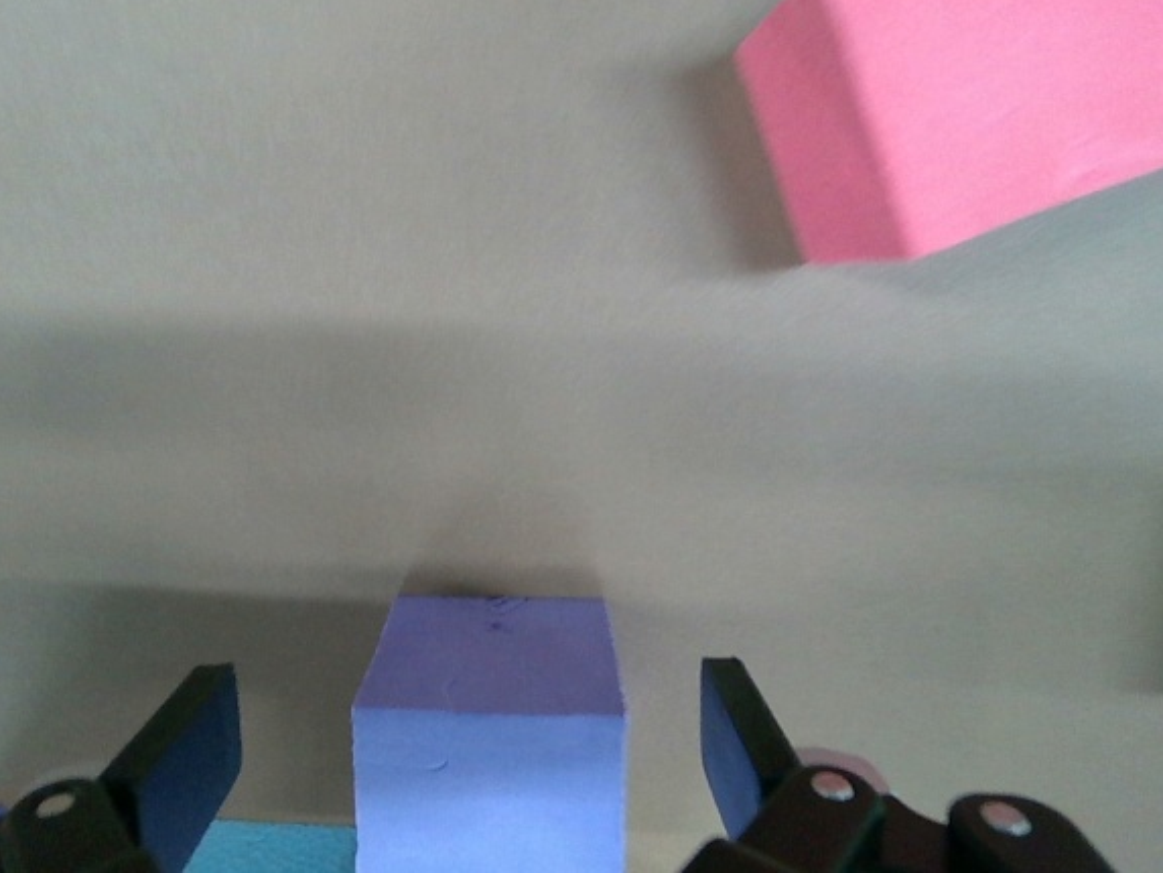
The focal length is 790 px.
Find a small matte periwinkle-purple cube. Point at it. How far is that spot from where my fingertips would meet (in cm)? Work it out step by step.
Where the fingertips would meet: at (470, 675), depth ≈ 16.4 cm
Small matte periwinkle-purple cube: at (488, 715), depth ≈ 15.5 cm
Forward = object depth - fingertip depth = 15.5 - 16.4 = -0.9 cm
Right of the fingertips ≈ 0.4 cm
Down from the fingertips ≈ 0.5 cm
Distance = √(forward² + right² + down²) = √((-0.9)² + 0.4² + 0.5²) = 1.1 cm
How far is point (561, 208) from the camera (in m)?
0.207
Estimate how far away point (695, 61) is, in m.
0.200
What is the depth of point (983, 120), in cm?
14.6
